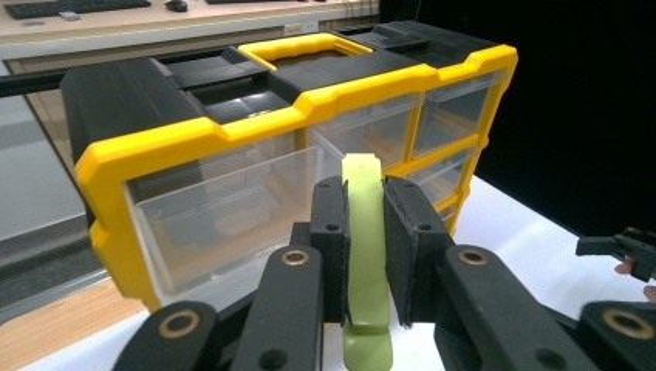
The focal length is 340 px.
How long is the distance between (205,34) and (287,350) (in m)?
1.43

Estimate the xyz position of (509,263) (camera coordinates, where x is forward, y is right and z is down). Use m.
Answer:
(0.520, 0.282, 0.121)

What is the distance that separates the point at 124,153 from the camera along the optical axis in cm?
16.6

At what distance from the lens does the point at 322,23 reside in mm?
1483

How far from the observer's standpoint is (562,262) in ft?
1.72

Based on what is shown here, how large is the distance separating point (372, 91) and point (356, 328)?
20.0cm

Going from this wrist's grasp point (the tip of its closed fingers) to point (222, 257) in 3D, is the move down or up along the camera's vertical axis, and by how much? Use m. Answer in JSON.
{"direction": "down", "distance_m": 0.039}

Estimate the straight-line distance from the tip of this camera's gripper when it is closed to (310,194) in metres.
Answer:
0.13

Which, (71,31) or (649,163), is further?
(71,31)

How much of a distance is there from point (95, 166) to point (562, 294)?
572mm

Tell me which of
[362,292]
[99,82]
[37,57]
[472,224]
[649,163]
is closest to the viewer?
[362,292]

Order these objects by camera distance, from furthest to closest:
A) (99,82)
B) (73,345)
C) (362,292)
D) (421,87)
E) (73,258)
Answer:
(73,258) > (73,345) > (421,87) > (99,82) > (362,292)

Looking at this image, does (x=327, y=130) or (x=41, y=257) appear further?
(x=41, y=257)

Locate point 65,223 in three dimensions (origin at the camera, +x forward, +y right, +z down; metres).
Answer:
(1.356, -1.070, 0.153)

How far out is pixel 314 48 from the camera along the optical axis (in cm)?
35.0

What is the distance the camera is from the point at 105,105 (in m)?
0.20

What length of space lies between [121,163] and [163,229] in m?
0.04

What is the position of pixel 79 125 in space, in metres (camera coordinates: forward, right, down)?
(0.191, -0.142, -0.034)

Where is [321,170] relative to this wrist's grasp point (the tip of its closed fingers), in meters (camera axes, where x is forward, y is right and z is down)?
(0.120, -0.015, -0.018)

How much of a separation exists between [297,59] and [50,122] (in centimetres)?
123.4

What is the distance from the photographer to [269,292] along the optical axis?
0.06 metres

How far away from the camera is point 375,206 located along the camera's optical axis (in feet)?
0.34

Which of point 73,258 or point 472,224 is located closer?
point 472,224

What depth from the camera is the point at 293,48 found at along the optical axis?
1.109 ft

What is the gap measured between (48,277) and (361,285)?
1.57 m

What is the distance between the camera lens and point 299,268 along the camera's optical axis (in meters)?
0.07

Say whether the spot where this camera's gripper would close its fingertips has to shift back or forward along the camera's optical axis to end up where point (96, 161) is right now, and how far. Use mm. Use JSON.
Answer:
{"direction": "forward", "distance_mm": 47}
